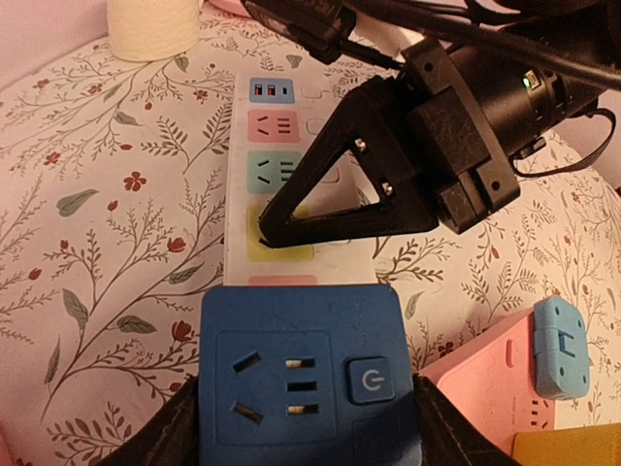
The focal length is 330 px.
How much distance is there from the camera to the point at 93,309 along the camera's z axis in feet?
0.512

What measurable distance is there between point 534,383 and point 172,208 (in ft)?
0.819

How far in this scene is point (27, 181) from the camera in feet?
0.605

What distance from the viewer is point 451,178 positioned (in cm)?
10.6

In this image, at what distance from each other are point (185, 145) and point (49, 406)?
19.8 centimetres

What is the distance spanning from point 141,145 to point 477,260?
10.71 inches

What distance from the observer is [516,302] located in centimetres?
22.0

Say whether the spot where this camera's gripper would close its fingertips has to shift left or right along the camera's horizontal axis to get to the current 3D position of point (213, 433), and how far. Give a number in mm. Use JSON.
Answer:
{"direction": "left", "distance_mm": 23}

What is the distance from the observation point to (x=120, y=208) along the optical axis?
192 millimetres

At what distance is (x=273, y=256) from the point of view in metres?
0.165

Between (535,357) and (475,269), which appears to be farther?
(475,269)

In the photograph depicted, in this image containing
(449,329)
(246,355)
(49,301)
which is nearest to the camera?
(246,355)

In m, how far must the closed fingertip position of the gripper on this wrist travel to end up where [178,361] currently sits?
0.093

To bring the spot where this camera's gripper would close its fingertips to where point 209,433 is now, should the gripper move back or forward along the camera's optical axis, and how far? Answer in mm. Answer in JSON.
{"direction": "back", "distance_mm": 25}

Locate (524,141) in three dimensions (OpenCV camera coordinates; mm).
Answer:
(95, -38, 120)

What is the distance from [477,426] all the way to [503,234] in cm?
18.1

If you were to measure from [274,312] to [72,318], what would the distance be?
14.0 centimetres

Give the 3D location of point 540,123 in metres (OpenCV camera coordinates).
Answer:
(0.102, -0.046, 0.115)

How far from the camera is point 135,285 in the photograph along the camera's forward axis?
170 mm

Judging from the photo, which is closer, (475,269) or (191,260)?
(191,260)

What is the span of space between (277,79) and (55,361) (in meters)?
0.252

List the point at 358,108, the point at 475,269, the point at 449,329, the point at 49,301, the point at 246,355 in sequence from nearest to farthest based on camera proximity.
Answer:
the point at 246,355, the point at 358,108, the point at 49,301, the point at 449,329, the point at 475,269

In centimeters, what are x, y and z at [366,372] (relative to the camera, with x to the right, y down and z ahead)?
(1.6, 3.9, 8.2)

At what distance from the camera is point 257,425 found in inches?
2.80

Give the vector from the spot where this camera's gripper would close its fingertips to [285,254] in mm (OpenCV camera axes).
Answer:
(-11, -38, 74)

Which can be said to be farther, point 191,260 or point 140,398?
point 191,260

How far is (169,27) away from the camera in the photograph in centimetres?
25.7
